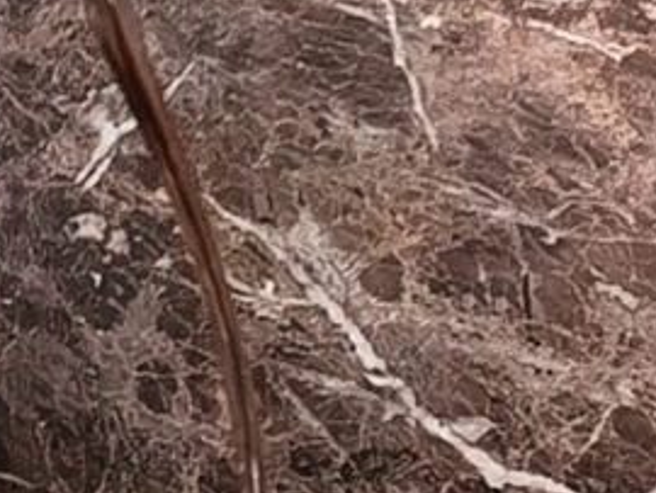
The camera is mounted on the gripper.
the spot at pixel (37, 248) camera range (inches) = 11.8
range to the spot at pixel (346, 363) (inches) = 10.7
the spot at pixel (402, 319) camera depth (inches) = 10.9
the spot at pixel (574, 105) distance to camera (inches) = 12.2
